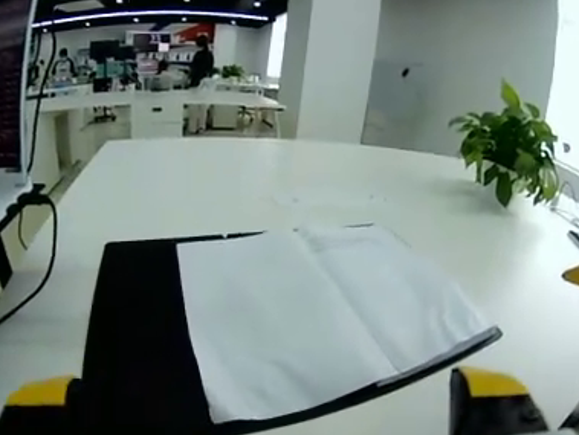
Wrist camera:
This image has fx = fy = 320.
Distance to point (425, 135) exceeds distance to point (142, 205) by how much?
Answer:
Point (425, 135) sits 2467 mm further back.
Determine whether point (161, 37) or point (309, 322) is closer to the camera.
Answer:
Point (309, 322) sits closer.
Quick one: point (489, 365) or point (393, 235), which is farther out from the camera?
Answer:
Point (393, 235) is the farther one.
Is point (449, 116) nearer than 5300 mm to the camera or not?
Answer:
Yes.
